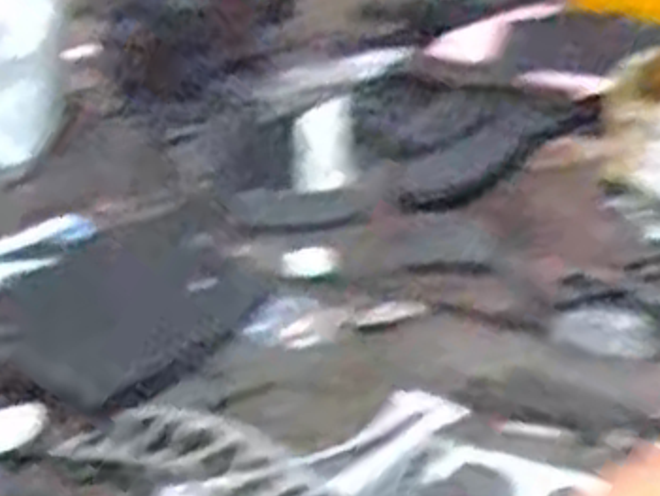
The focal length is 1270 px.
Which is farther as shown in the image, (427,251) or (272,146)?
(272,146)

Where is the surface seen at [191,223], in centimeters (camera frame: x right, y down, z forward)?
(-15.7, -2.8, 143.1)

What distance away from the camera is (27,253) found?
4.509 feet

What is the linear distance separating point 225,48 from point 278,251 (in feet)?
1.11

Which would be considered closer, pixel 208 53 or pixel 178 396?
pixel 178 396

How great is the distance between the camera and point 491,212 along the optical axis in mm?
1432

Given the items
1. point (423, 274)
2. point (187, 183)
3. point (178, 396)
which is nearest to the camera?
point (178, 396)

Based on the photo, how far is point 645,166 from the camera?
1.38 meters

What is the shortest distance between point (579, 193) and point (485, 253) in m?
0.15

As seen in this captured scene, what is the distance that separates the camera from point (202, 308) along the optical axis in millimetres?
1298

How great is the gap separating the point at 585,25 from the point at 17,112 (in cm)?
71.5

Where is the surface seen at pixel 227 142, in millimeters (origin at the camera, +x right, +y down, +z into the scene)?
(-126, -129, 1550)

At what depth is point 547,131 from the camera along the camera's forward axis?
1.50 meters

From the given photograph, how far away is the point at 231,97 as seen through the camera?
5.273ft

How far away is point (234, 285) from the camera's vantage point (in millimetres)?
1333

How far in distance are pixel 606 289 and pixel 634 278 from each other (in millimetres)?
32

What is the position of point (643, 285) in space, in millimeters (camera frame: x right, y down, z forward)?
(316, 38, 1300)

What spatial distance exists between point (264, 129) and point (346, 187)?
153 millimetres

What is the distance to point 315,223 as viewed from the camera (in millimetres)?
1432

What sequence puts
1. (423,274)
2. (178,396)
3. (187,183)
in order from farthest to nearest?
(187,183), (423,274), (178,396)

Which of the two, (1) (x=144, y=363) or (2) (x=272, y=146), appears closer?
(1) (x=144, y=363)

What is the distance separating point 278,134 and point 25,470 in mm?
598

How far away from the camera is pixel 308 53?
1.71 meters
